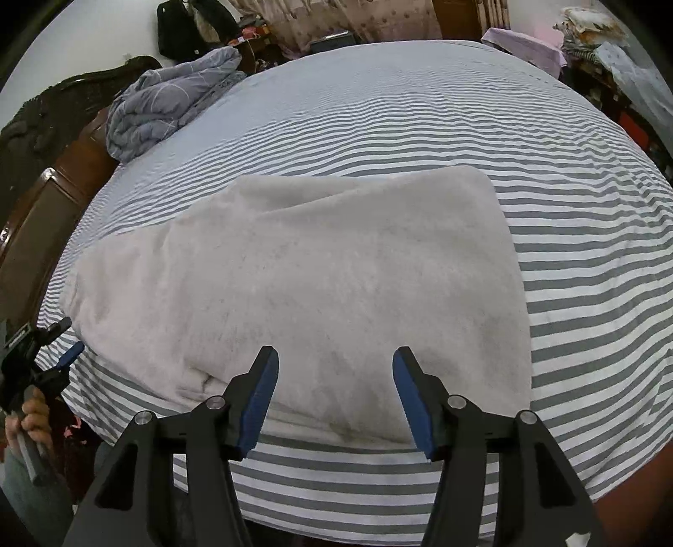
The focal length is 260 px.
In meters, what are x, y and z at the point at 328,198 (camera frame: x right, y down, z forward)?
(-0.008, -0.089, 0.258)

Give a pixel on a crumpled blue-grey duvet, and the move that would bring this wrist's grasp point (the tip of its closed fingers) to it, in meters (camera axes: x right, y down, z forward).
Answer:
(168, 105), offset (-0.632, -0.711, 0.511)

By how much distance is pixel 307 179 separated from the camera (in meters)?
0.271

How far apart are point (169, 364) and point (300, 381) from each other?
15.0 centimetres

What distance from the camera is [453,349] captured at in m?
0.161

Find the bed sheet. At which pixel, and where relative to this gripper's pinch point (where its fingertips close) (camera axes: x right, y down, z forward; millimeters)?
(421,105), offset (141, -334, 207)

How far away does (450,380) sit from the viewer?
0.496ft

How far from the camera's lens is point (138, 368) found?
8.77 inches

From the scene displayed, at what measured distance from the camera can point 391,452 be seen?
0.144 meters

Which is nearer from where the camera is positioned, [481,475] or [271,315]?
[481,475]

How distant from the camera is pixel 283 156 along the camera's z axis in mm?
338

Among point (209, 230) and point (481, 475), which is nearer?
point (481, 475)

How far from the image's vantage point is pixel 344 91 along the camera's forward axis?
443mm

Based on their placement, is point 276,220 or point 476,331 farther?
point 276,220

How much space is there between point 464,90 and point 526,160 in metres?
0.264

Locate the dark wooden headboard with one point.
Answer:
(51,202)

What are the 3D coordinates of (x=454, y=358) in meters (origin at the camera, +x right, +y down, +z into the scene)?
(0.082, 0.051, 0.158)

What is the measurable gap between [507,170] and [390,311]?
0.723ft

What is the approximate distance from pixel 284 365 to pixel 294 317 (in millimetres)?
40

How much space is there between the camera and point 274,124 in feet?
1.384
